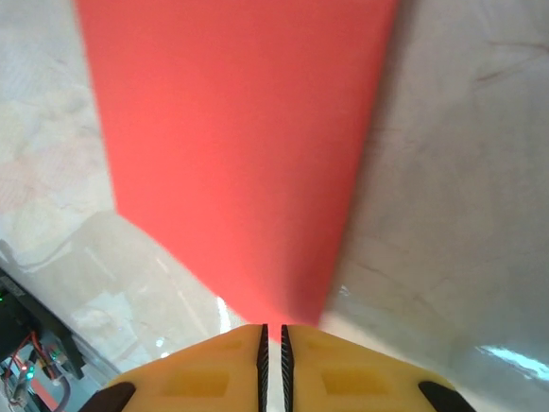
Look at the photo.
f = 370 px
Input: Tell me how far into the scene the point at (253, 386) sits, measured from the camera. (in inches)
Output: 2.5 in
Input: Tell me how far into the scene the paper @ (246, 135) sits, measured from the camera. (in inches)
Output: 3.4 in
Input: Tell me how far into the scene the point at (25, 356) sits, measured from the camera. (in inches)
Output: 15.8 in
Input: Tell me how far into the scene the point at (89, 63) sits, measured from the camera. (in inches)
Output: 4.5 in
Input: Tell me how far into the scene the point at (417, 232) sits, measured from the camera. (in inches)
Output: 2.9 in
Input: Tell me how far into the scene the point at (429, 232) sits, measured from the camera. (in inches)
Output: 2.8 in
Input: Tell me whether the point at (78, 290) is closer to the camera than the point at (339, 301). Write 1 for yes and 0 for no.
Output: 0
